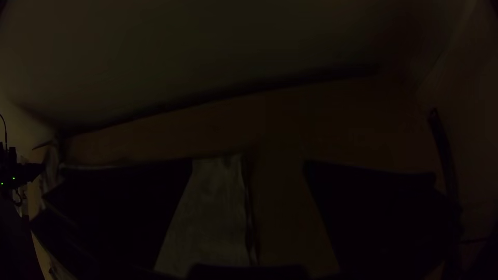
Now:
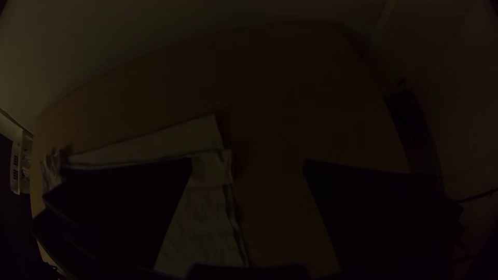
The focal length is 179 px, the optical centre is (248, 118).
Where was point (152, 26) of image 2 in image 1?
[118, 78]
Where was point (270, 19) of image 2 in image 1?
[320, 65]
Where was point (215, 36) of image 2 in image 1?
[226, 99]
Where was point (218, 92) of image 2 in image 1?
[234, 234]
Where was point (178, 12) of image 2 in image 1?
[154, 56]
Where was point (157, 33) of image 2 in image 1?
[130, 88]
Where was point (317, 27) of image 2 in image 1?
[390, 85]
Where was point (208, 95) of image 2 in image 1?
[217, 236]
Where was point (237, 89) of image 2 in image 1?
[266, 232]
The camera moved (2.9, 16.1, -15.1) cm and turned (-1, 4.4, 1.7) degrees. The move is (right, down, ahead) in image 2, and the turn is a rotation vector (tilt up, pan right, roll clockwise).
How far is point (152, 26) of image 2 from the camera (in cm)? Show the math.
Same point in image 1: (118, 78)
Lens distortion: too large to triangulate
Depth ≈ 32.7 cm
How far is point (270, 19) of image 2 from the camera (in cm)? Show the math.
Same point in image 1: (320, 65)
Lens distortion: too large to triangulate
Depth ≈ 39.5 cm
